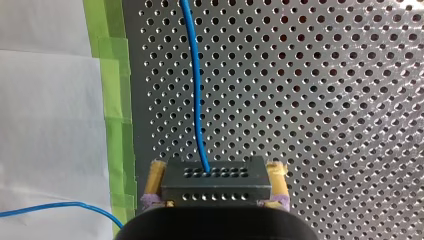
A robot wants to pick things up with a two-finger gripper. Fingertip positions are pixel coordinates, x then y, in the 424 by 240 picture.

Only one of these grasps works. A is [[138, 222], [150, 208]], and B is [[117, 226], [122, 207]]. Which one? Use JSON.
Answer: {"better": "B", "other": "misses"}

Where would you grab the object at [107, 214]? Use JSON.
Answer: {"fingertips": [[107, 219], [111, 204]]}

